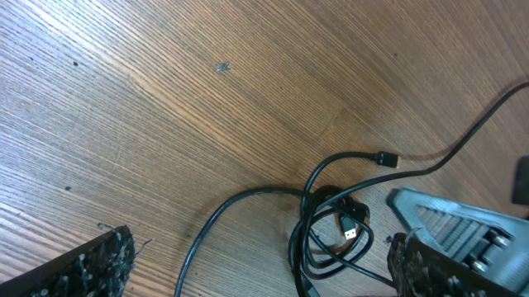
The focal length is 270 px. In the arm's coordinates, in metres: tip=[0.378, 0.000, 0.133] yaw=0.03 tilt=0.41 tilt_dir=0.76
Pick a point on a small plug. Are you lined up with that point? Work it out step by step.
Small plug: at (386, 159)
Going straight down, the gripper lands at: (211, 157)
Error right in the image: about 0.182 m
Error up in the image: about -0.011 m
Image right, in the arm's axes = (cos(yaw), sin(yaw)) = (cos(0.03), sin(0.03)) = (1.000, 0.030)
Image up, in the arm's axes = (-sin(yaw), cos(yaw)) = (-0.030, 1.000)
Move = error right * image right + error up * image up = 0.182 * (1.000, 0.030) + (-0.011) * (-0.030, 1.000) = (0.182, -0.006) m
Target = tip + move = (0.378, 0.000) + (0.182, -0.006) = (0.560, -0.006) m
Length of the move = sqrt(0.182^2 + (-0.006)^2) = 0.182 m
Lined up (within 0.02 m)? 0.182 >= 0.02, so no
